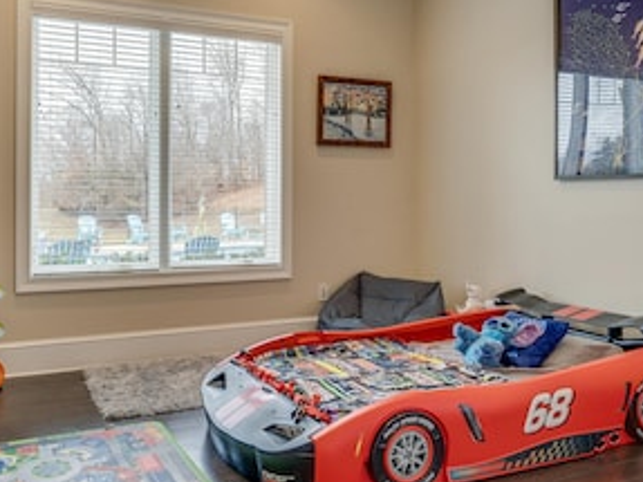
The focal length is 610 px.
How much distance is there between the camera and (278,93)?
4239 millimetres

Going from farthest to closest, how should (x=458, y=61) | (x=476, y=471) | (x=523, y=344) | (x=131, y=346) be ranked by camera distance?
(x=458, y=61)
(x=131, y=346)
(x=523, y=344)
(x=476, y=471)

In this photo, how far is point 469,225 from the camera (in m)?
4.48

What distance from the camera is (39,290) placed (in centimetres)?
346

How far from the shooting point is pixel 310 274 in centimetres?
448

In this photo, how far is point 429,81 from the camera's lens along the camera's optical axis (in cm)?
474

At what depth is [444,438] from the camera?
236 cm

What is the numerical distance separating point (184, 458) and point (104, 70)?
2410 mm

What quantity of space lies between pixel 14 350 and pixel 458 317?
2.61m

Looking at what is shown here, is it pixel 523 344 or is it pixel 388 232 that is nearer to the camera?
pixel 523 344

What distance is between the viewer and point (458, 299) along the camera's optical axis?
459cm

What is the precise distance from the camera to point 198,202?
4.02 m

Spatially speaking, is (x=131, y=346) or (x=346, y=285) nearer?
(x=131, y=346)

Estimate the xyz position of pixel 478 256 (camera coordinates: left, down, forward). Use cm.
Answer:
(-104, 9, 443)

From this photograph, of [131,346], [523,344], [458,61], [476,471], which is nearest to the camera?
[476,471]

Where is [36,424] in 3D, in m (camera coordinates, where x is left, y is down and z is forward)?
(1.34, 0.86, 2.74)

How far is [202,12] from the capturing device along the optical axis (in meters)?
3.90

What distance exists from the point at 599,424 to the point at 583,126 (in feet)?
5.59

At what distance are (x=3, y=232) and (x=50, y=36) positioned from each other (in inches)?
48.0

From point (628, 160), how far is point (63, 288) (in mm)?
3243

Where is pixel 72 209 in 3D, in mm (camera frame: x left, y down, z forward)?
(1551, -195, 3580)

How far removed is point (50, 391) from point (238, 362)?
1.14m

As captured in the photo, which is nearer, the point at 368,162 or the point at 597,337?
the point at 597,337
